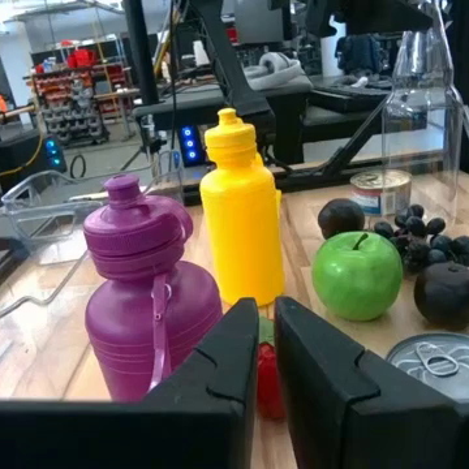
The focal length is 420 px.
(1) If the two objects were actually the same size, which would look smaller in the image, the yellow bottle at (240,201) or the purple bottle at (153,310)?
Solution: the yellow bottle
(2) If every pixel's y is replaced by the image height minus y, which side of the green apple does the purple bottle at (153,310) land on, right or left?
Solution: left
(3) The arm must reach the purple bottle at (153,310), starting from the green apple; which direction across the image is that, left or right?
Solution: left
(4) Which statement about distance from the camera is false: the yellow bottle at (240,201) is nearer or the purple bottle at (153,310) is nearer?
Solution: the yellow bottle is nearer
(5) If the items were numbered upward starting from the bottom of the picture, which of the purple bottle at (153,310) or the yellow bottle at (240,201) gets the larger number?
Solution: the yellow bottle
